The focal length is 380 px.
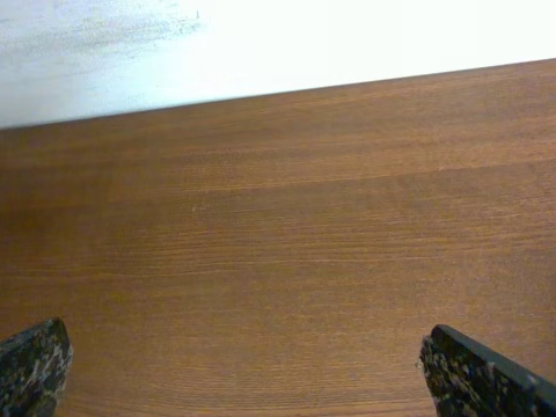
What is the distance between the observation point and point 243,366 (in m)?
0.392

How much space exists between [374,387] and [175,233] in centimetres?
28.2

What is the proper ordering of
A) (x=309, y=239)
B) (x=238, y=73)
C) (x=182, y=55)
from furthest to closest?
(x=238, y=73)
(x=182, y=55)
(x=309, y=239)

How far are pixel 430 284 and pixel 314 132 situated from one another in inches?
9.26

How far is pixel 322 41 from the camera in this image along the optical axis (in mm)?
468

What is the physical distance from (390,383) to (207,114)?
1.348 ft

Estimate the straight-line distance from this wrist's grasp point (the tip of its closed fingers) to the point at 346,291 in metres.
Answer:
0.334

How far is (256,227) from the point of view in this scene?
1.502 feet

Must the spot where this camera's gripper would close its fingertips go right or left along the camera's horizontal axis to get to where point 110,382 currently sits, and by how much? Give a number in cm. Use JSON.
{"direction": "left", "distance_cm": 17.7}

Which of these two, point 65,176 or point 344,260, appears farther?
point 65,176

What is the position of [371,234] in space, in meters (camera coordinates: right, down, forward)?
(0.106, 0.030, 0.438)

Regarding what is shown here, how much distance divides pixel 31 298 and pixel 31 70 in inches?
11.88

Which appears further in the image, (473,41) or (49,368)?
(473,41)

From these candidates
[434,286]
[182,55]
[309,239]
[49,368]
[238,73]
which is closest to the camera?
[49,368]

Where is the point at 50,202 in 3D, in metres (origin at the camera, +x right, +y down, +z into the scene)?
(-0.322, -0.009, 0.510)

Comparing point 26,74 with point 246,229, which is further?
point 26,74

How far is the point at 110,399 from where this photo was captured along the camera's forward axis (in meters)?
0.392

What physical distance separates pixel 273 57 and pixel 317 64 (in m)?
0.060

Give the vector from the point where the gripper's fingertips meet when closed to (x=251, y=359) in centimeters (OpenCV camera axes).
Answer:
(-2.1, 12.6, 30.0)

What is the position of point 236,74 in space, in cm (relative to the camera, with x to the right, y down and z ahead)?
(-5.7, -18.2, 51.1)

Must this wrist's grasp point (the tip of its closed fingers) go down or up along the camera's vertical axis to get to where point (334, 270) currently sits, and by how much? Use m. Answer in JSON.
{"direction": "down", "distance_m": 0.035}

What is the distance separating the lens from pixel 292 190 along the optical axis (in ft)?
1.555

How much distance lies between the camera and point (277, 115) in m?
0.526

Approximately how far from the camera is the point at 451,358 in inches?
3.51

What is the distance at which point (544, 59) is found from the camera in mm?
512

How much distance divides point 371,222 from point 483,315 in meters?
0.145

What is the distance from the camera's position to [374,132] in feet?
1.623
